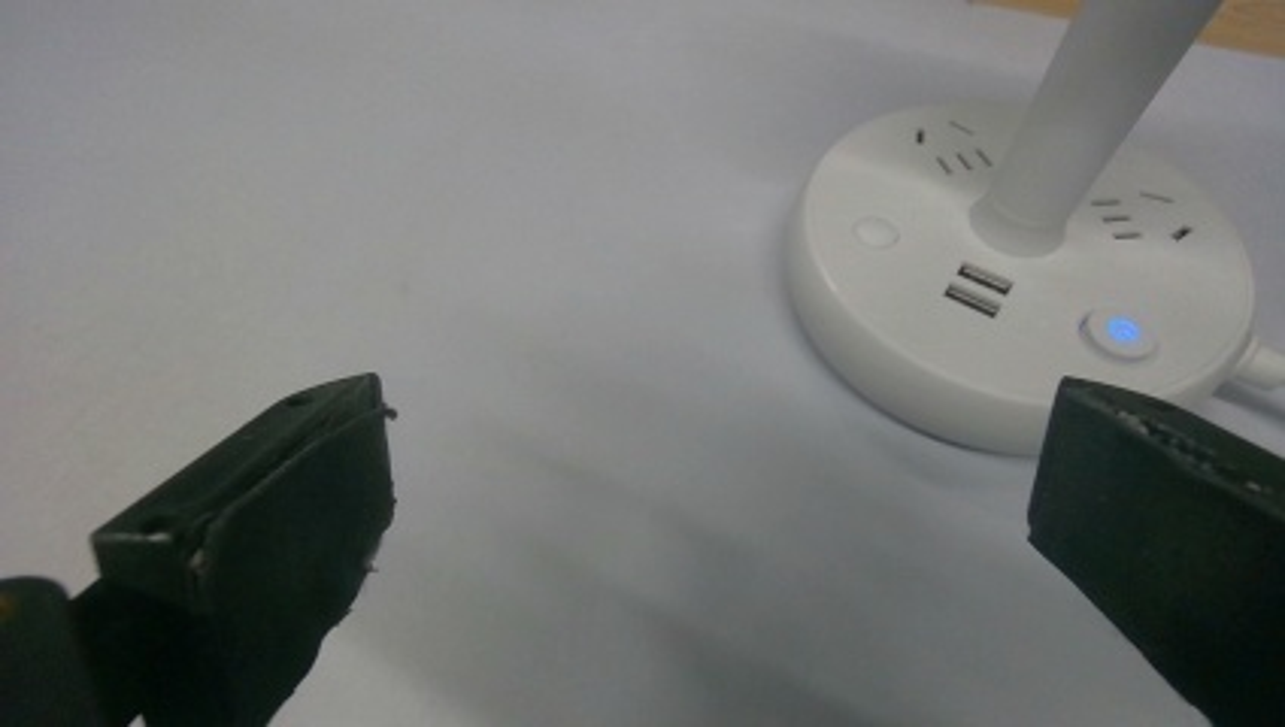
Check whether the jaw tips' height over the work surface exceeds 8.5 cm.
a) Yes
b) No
b

